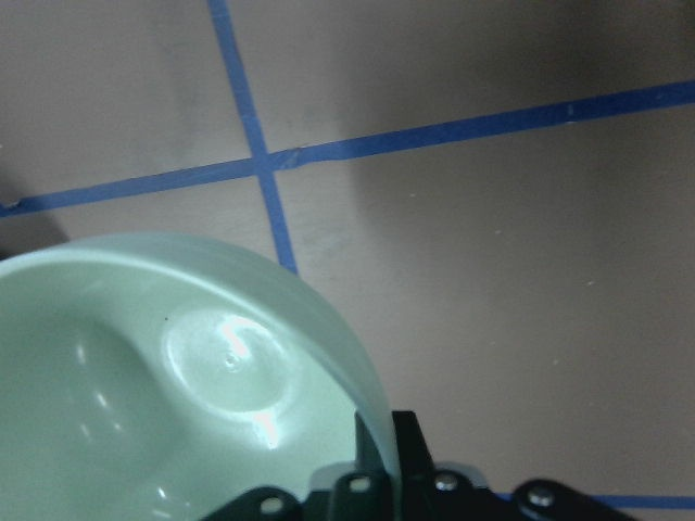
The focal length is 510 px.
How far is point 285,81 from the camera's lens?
0.260 m

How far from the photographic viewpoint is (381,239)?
280mm

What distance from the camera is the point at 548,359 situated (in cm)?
28.2

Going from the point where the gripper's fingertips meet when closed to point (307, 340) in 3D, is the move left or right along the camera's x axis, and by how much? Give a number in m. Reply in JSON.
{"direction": "left", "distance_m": 0.022}

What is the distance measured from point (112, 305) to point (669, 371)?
0.273 metres

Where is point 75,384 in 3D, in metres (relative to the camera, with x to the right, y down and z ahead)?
(-0.088, 0.040, 0.161)

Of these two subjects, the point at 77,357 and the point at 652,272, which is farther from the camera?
the point at 652,272

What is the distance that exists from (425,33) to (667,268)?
165 mm

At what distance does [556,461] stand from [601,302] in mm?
112

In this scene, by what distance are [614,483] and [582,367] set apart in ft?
0.284

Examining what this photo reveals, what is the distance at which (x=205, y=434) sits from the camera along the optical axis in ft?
0.592

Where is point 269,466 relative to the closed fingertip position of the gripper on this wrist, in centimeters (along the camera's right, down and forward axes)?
(-4.0, 1.5, 1.8)

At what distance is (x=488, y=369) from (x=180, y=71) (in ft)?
0.785

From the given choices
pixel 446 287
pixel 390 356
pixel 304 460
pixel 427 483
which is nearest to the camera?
pixel 427 483

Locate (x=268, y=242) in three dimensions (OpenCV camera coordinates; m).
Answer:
(-0.048, -0.011, 0.298)

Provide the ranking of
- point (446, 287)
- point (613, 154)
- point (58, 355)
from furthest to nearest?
point (446, 287) > point (613, 154) > point (58, 355)

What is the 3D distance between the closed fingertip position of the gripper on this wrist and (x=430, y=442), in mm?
180

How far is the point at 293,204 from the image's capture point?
0.285 meters

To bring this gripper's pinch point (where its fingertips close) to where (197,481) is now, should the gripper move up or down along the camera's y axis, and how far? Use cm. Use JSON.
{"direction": "down", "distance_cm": 2.1}

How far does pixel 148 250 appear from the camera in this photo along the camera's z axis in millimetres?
120

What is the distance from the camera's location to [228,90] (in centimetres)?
26.9

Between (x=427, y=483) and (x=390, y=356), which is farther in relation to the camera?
(x=390, y=356)

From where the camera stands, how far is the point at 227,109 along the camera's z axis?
0.896ft

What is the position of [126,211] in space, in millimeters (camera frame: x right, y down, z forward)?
(-138, -31, 313)

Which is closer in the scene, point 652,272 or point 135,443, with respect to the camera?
point 135,443

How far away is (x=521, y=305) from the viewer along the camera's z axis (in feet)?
0.896
